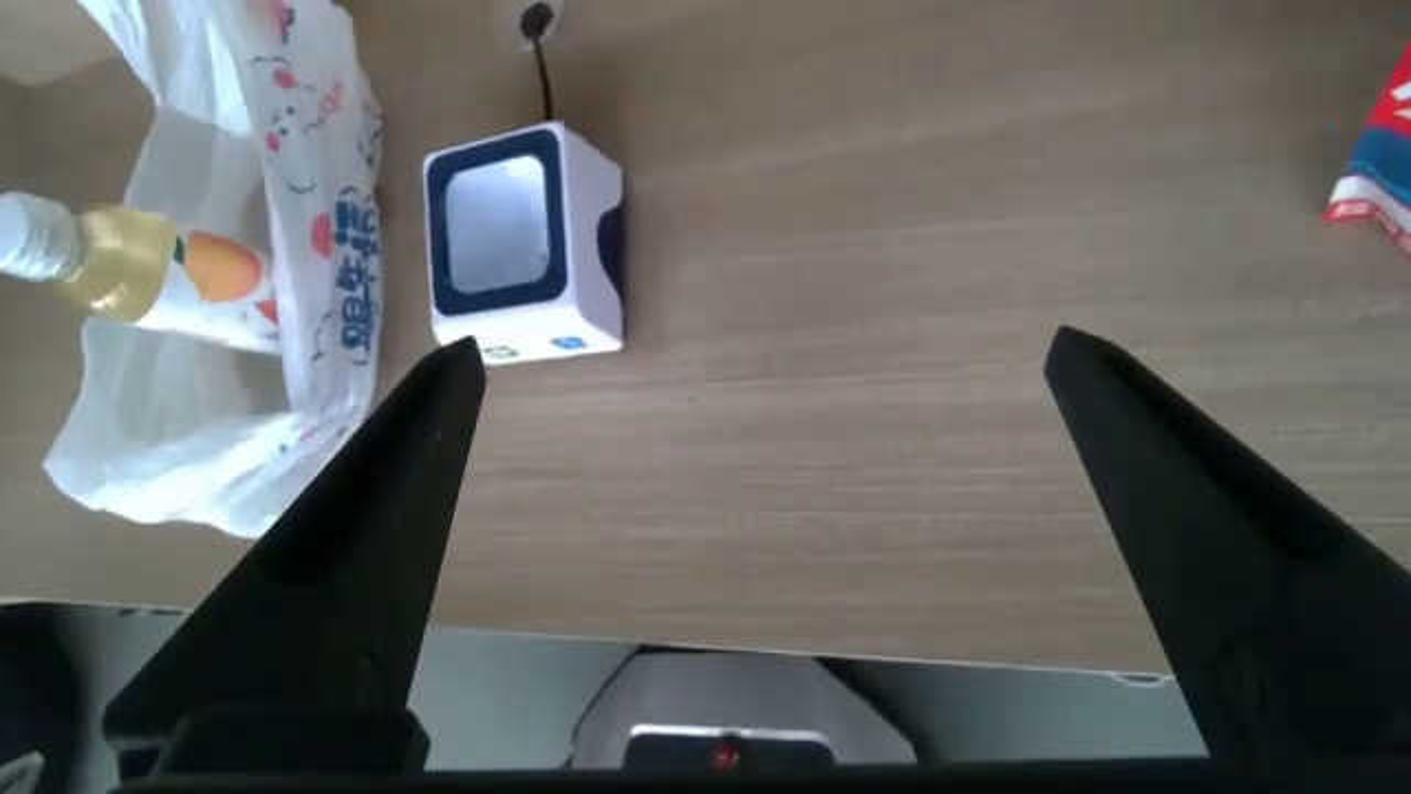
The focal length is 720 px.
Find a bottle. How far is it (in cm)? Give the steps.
Position in the image: (164, 276)
Edges: (127, 323), (154, 214)
Size in pixels = sqrt((154 - 127)**2 + (323 - 214)**2) = 112 px
True size ~ 6.3 cm
Depth = focal length * true size / size in pixels = 720 * 6.3 / 112 = 40.5 cm
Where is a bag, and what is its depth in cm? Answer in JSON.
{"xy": [173, 420], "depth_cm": 45.5}
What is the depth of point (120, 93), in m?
0.57
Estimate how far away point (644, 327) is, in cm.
38.6
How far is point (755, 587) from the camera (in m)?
0.34
